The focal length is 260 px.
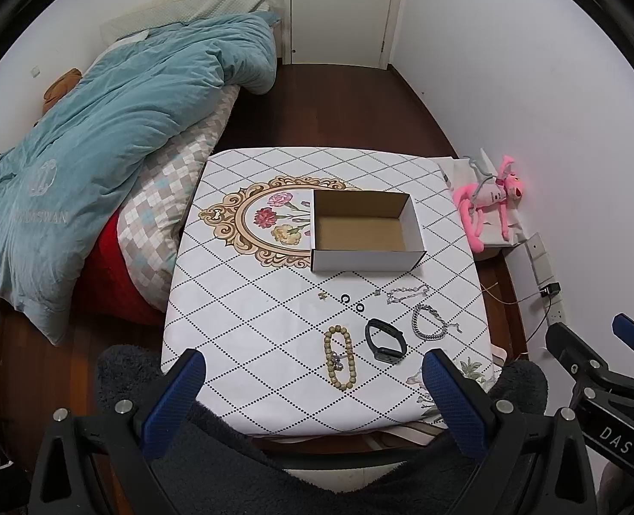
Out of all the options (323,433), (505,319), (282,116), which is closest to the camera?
(323,433)

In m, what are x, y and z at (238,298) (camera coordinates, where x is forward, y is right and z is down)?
(0.408, -0.126, 0.065)

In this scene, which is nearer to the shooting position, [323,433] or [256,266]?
[323,433]

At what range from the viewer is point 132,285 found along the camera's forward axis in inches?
18.06

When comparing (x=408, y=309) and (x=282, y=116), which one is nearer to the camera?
(x=408, y=309)

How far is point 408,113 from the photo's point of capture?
5.015 feet

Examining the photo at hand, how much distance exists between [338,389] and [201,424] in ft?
0.669

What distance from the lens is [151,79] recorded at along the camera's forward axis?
0.489 meters

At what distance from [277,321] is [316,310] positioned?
64 millimetres

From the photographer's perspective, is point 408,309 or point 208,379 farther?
point 408,309

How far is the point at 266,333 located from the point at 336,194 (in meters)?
0.257

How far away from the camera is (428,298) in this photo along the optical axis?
0.424m

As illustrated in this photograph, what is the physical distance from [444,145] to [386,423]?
148.4 centimetres

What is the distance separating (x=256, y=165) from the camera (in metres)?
0.556

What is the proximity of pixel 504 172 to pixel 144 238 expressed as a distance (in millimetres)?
1136

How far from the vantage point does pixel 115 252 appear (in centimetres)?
40.9

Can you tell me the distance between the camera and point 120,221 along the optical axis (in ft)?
1.354

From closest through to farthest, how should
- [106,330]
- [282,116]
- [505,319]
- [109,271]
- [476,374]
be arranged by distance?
1. [476,374]
2. [109,271]
3. [106,330]
4. [505,319]
5. [282,116]

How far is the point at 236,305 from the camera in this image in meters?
0.401

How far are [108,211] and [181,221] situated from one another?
0.167 meters

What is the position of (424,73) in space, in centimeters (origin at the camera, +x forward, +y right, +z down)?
(136.3, 73.0, -126.9)

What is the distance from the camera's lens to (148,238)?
0.433 metres

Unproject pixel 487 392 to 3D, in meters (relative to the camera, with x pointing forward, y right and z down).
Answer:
(0.342, 0.299, 0.228)
